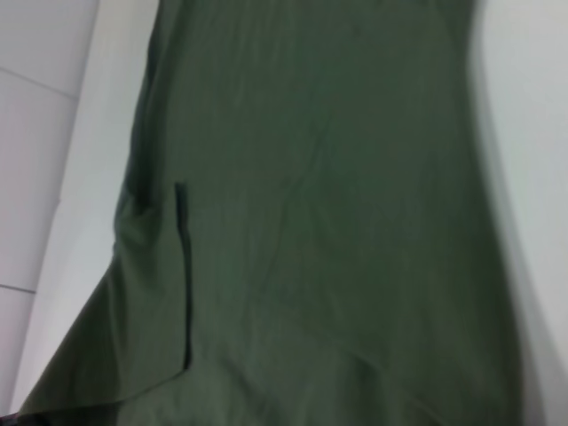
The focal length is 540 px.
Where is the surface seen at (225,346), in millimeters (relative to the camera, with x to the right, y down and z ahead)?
(-43, 90, 369)

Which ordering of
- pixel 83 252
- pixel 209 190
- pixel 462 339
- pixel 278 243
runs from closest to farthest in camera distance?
1. pixel 462 339
2. pixel 278 243
3. pixel 209 190
4. pixel 83 252

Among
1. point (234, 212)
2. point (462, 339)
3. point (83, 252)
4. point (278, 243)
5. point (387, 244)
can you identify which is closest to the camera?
point (462, 339)

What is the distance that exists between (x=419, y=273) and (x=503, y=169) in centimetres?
6.1

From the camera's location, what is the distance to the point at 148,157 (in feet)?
1.957

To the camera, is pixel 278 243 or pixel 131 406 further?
pixel 131 406

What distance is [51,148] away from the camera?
1012 mm

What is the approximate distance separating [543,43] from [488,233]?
0.088 metres

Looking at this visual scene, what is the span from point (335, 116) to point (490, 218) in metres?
0.131

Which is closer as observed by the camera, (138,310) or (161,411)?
(161,411)

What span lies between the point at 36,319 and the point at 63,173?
29.2cm

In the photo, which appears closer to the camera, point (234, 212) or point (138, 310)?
point (234, 212)

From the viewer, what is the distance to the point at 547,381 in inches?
8.11

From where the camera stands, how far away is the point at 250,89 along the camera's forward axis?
449mm

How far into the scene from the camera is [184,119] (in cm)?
55.6

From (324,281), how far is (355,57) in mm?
141

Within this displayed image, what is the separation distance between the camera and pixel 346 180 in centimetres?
31.5

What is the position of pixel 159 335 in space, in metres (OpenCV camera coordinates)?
(-0.108, 0.101, 0.451)

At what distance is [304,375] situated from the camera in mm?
297

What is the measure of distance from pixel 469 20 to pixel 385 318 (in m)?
0.155

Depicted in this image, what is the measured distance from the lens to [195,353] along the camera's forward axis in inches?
15.70

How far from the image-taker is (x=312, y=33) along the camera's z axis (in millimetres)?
389

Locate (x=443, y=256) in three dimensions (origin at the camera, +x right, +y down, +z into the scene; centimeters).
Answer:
(7.1, 1.9, 24.9)
